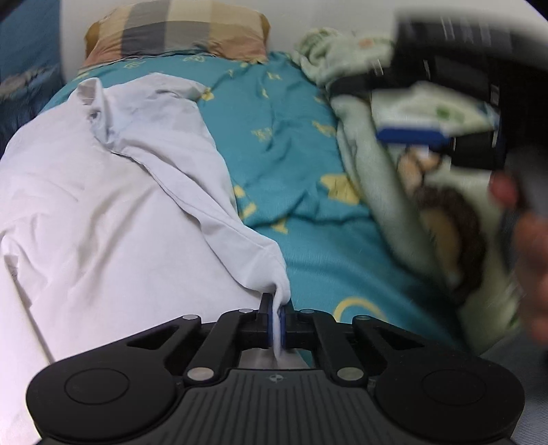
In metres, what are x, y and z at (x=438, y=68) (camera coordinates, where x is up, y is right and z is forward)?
(0.091, 0.086, 0.093)

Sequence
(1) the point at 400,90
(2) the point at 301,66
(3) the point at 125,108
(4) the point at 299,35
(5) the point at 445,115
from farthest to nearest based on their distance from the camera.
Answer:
(4) the point at 299,35 → (2) the point at 301,66 → (3) the point at 125,108 → (5) the point at 445,115 → (1) the point at 400,90

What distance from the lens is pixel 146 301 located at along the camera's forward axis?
6.92 inches

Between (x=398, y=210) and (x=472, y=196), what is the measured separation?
0.335 feet

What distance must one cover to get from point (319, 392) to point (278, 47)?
5.000 ft

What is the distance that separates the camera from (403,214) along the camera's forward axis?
289 millimetres

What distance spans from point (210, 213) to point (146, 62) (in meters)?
0.750

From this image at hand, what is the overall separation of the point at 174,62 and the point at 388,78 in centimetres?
77.9

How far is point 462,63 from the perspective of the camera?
0.085 m

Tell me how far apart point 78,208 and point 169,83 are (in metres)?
0.295

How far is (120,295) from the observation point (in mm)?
172

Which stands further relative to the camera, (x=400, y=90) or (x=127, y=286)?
(x=127, y=286)

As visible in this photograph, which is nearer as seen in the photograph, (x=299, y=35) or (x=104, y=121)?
(x=104, y=121)

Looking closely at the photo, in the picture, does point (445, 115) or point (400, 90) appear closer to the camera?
point (400, 90)

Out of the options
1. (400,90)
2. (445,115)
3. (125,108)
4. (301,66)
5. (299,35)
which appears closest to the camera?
(400,90)

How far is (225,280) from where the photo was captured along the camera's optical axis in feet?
0.667

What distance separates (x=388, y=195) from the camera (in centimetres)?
30.3

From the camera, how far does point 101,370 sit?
5.0 cm

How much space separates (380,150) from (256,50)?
2.662ft

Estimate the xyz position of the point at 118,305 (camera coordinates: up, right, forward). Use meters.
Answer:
(-0.052, -0.123, 0.167)

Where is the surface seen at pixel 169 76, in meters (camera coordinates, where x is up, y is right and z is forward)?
(0.306, -0.201, 0.379)

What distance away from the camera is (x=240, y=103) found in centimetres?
46.5

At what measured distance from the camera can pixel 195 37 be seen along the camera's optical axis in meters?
0.704
